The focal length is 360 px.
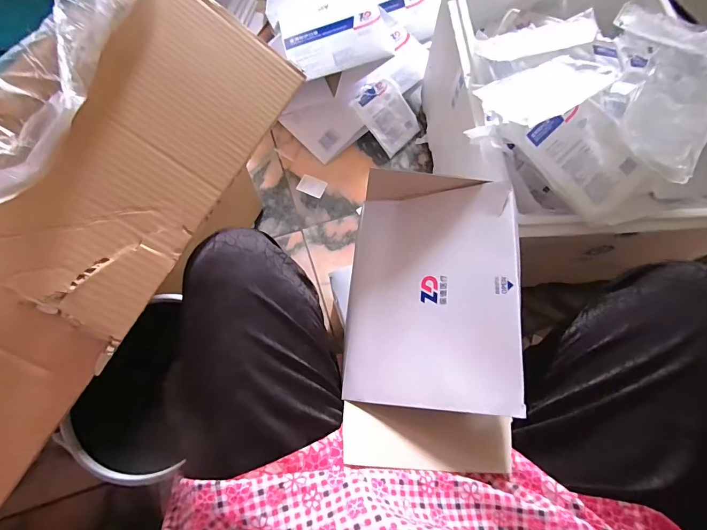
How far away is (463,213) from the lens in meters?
0.434

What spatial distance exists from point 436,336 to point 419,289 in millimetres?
58

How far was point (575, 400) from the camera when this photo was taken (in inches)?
14.43

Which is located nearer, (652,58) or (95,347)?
(95,347)

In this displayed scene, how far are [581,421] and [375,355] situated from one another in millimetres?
214

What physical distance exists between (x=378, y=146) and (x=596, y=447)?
80.7cm

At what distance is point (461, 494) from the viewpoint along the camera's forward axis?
327 mm

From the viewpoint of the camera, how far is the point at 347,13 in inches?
37.90

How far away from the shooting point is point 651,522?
0.983 ft

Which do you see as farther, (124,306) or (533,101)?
(533,101)

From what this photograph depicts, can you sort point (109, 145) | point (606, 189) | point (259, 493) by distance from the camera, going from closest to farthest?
1. point (259, 493)
2. point (109, 145)
3. point (606, 189)

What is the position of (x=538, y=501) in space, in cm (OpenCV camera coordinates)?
(16.6, 21.2, 32.3)

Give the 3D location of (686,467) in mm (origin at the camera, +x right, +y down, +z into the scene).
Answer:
(279, 170, 303)

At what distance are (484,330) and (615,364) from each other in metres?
0.127

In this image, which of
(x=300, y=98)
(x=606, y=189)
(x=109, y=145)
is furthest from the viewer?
(x=300, y=98)

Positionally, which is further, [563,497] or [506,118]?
[506,118]

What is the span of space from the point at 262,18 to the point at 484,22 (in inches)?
27.28

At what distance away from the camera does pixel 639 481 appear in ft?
1.022

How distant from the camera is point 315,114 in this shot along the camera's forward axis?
37.66 inches

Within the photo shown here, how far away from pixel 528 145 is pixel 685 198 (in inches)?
14.57

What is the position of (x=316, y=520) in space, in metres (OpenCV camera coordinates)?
(-0.030, 0.206, 0.292)

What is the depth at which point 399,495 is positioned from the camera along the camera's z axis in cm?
31.5

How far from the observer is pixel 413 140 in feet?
3.133
